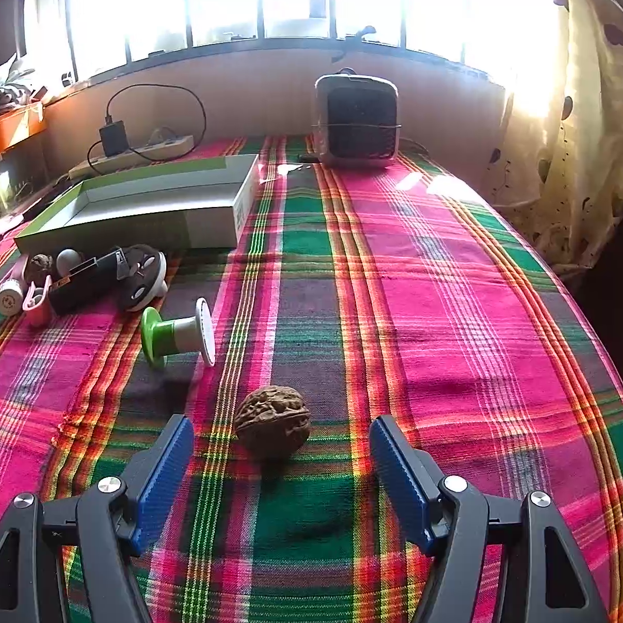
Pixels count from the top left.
Prompt: Give an estimate of the distance between the small heater at [356, 120] and the brown walnut at [273, 423]. (in centimeters) Answer in JSON.
Response: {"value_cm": 37.7}

Prompt: distance from camera to the small heater in centimeters? Answer in JSON.
Response: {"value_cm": 31.7}

Prompt: Give your best guess for how wide the brown walnut is. (in centimeters) Answer in JSON.
Response: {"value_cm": 3.0}

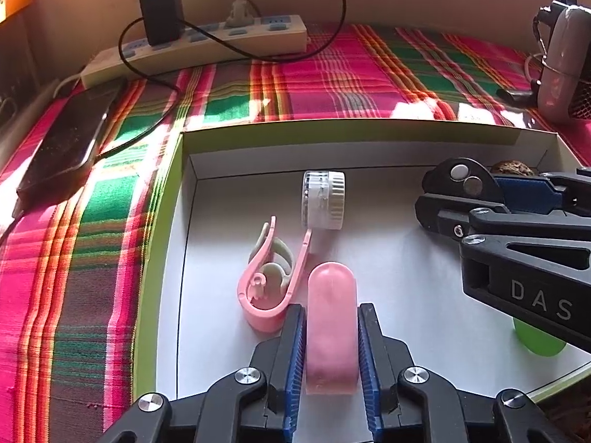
Prompt: Give an estimate of the distance between the white tray at [433, 259] and the white jar at [324, 199]. (in centimeters) Answer in JSON.
Response: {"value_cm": 6.1}

Prompt: distance from camera to the white tray in centimeters? Answer in JSON.
Response: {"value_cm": 15.0}

Prompt: Give your best guess for how wide the white jar is. (in centimeters) Answer in JSON.
Response: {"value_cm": 1.9}

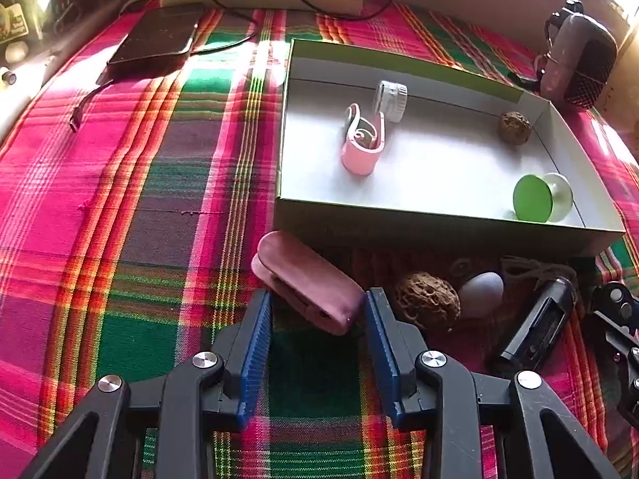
Prompt: Give an estimate of the distance between the pale egg at [483, 287] and the dusty-pink case at [307, 287]. (in centimeters) Answer in JSON.
Response: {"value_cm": 7.7}

Prompt: distance from camera to the pale egg in centimeters? Answer in JSON.
Response: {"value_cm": 12.6}

Prompt: Give your best guess for how wide the dusty-pink case is. (in centimeters) Answer in JSON.
Response: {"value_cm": 2.3}

